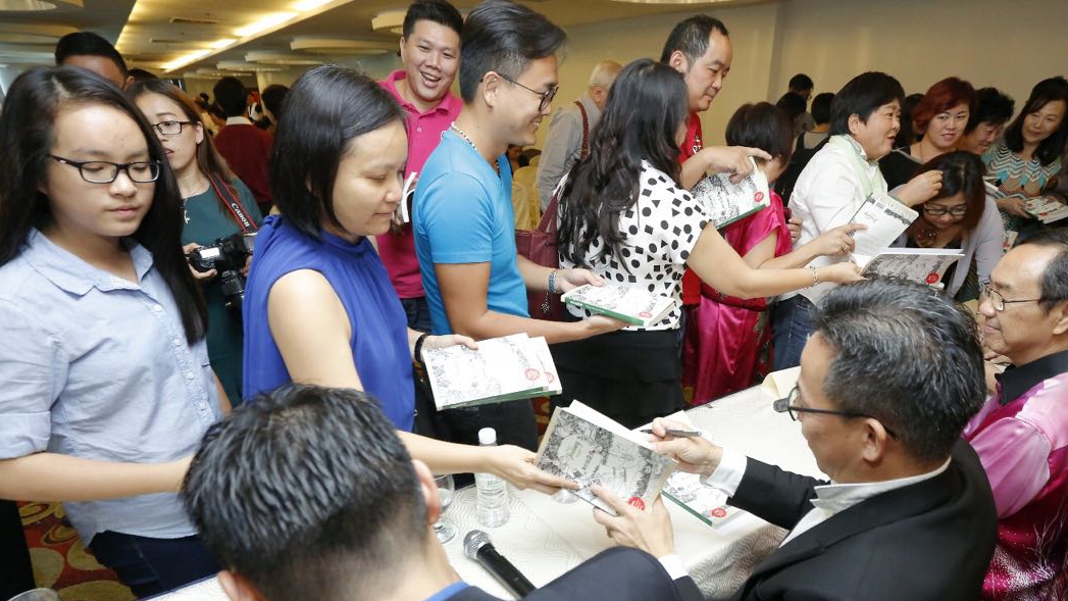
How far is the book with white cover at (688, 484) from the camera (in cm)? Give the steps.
Endpoints: (666, 418), (719, 528)
Real size ≈ 28.7 cm
Size in the image = √((719 - 666)² + (528 - 418)²) = 122 px
Focal length ≈ 640 px
Depth = focal length × real size / size in the image = 640 × 28.7 / 122 = 150.6 cm
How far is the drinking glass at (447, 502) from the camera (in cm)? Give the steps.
Endpoints: (444, 475), (446, 543)
Real size ≈ 15.2 cm
Size in the image = √((446 - 444)² + (543 - 475)²) = 68 px
Depth = focal length × real size / size in the image = 640 × 15.2 / 68 = 143.1 cm
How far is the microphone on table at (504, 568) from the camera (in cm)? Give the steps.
Endpoints: (466, 533), (525, 597)
Real size ≈ 16.6 cm
Size in the image = √((525 - 466)² + (597 - 533)²) = 87 px
Depth = focal length × real size / size in the image = 640 × 16.6 / 87 = 122.1 cm
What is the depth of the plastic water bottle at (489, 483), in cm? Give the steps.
Endpoints: (488, 427), (493, 529)
Real size ≈ 22.0 cm
Size in the image = √((493 - 488)² + (529 - 427)²) = 102 px
Depth = focal length × real size / size in the image = 640 × 22.0 / 102 = 138.0 cm
